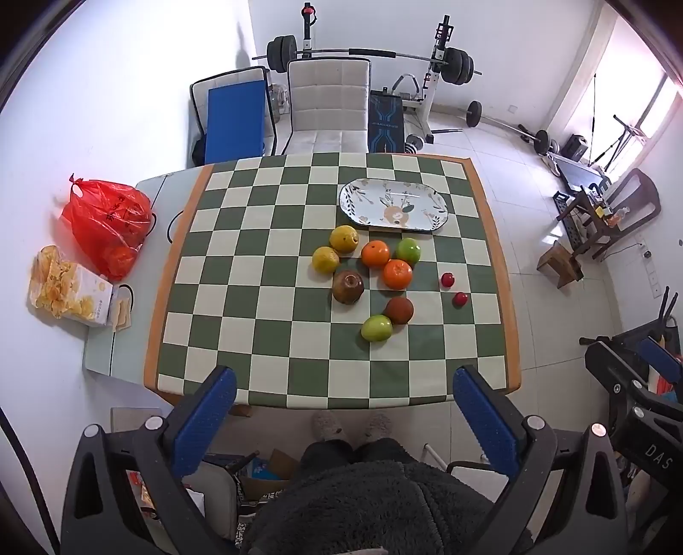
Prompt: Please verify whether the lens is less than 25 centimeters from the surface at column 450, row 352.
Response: No

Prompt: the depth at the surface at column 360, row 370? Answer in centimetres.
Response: Around 48.2 centimeters.

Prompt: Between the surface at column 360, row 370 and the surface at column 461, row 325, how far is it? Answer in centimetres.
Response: About 23.7 centimeters apart.

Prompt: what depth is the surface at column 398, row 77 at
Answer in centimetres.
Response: The surface at column 398, row 77 sits about 166.4 centimeters away.

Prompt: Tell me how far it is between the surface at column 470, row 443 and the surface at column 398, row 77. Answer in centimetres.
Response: Looks like 266.6 centimeters.

